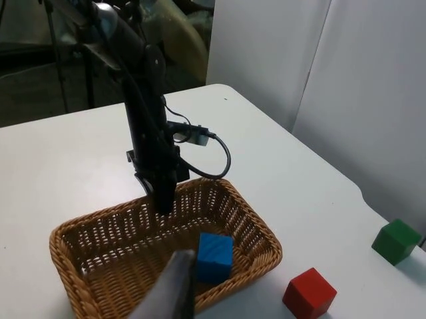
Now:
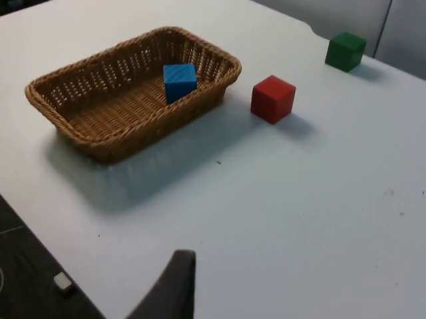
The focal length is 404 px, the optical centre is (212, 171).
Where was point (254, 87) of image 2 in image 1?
[291, 281]
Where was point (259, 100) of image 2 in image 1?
[294, 297]
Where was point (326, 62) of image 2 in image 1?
[373, 247]
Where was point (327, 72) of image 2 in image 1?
[373, 259]
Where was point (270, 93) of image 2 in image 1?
[307, 295]
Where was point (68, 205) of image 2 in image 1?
out of view
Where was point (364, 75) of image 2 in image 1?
[412, 273]
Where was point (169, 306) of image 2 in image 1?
on the gripper
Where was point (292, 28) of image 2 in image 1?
[342, 190]
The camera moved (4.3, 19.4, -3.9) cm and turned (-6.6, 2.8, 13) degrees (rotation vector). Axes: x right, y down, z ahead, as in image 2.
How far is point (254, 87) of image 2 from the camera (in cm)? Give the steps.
Same point in image 1: (291, 281)
Lens distortion: small
Without the rotation = (291, 281) rotated by (6.6, -2.8, -13) degrees = (286, 214)
Disparity in y = 214 - 87 = 127 px
Pixels from centre = 214 - 171 = 43 px
Depth = (focal length × move down - pixels from centre × move ahead) / disparity = (404 × 19.4 - 43 × (-3.9)) / 127 = (7837.6 - (-167.7)) / 127 = 8005.3 / 127 = 63.0 cm
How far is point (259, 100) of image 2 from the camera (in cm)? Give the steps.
Same point in image 1: (294, 297)
Lens distortion: small
Without the rotation = (294, 297) rotated by (6.6, -2.8, -13) degrees = (292, 228)
Disparity in y = 228 - 100 = 128 px
Pixels from centre = 228 - 171 = 57 px
Depth = (focal length × move down - pixels from centre × move ahead) / disparity = (404 × 19.4 - 57 × (-3.9)) / 128 = (7837.6 - (-222.3)) / 128 = 8059.9 / 128 = 63.0 cm
